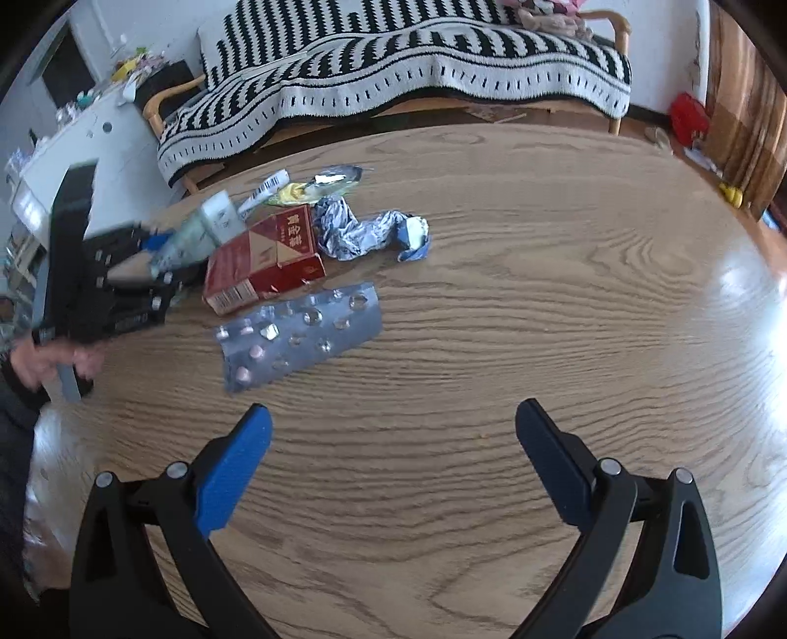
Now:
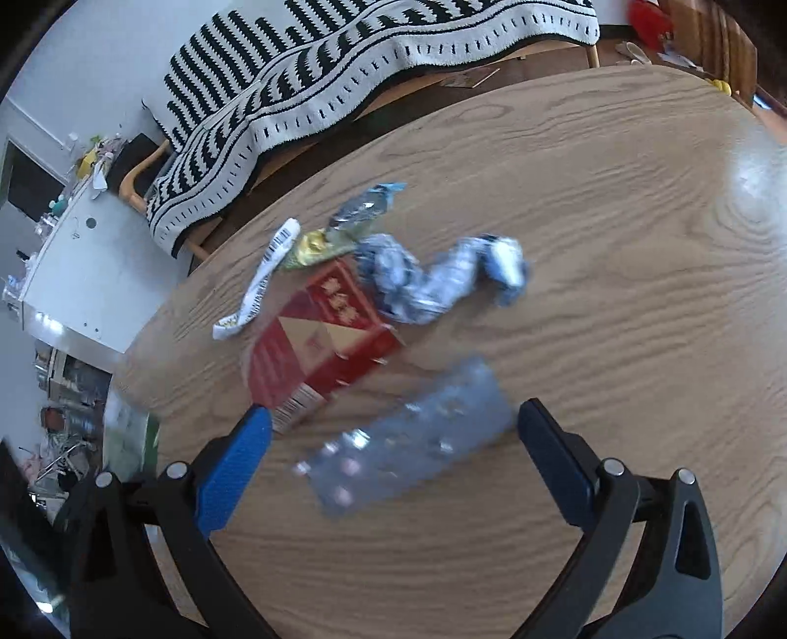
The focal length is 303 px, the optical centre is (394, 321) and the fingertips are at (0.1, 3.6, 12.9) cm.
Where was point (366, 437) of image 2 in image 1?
[277, 331]
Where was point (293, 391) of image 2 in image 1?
[238, 283]
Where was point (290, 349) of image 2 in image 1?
[248, 254]
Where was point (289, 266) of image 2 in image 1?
[271, 203]
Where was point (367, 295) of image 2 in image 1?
[314, 232]
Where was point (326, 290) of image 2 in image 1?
[289, 221]
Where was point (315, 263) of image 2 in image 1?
[291, 205]
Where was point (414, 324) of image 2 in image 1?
[336, 259]
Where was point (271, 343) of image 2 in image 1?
[237, 246]
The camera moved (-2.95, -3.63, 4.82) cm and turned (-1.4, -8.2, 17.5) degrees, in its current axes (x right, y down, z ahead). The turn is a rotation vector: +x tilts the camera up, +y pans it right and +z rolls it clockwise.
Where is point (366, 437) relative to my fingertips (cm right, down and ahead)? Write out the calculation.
Match in image 1: (277, 331)
Lens distortion: small
With the camera's turn undone = (277, 331) rotated by (1.4, 8.2, -17.5) degrees = (331, 350)
Parallax in y = 350 − 437 = -87 px
Pixels from centre = 350 − 321 = 29 px
Depth = (focal length × move down − pixels from centre × move ahead) ÷ parallax = (303 × (-3.63) − 29 × 4.82) ÷ (-87) = (-1099.89 − 139.78) ÷ (-87) = -1239.67 ÷ (-87) = 14.2 cm
Right of the camera ≈ -1.4 cm
Down from the camera ≈ 5.8 cm
From the fingertips = (right, down, depth) − fingertips = (-1.4, 5.8, 14.2) − (0.1, 3.6, 12.9) = (-1.5, 2.2, 1.3) cm
Is that point where the fingertips would close? no
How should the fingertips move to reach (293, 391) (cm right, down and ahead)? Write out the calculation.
Match in image 1: (238, 283)
Lens distortion: noticeable, but triangulation still works here
With the camera's turn undone = (238, 283) rotated by (1.4, 8.2, -17.5) degrees = (284, 318)
Parallax in y = 318 − 391 = -73 px
Pixels from centre = 318 − 321 = -3 px
Depth = (focal length × move down − pixels from centre × move ahead) ÷ parallax = (303 × (-3.63) − (-3) × 4.82) ÷ (-73) = (-1099.89 − (-14.46)) ÷ (-73) = -1085.43 ÷ (-73) = 14.9 cm
Right of the camera ≈ -5.3 cm
Down from the camera ≈ 3.6 cm
From the fingertips = (right, down, depth) − fingertips = (-5.3, 3.6, 14.9) − (0.1, 3.6, 12.9) = (-5.4, 0.0, 2.0) cm
Is that point where the fingertips would close? no
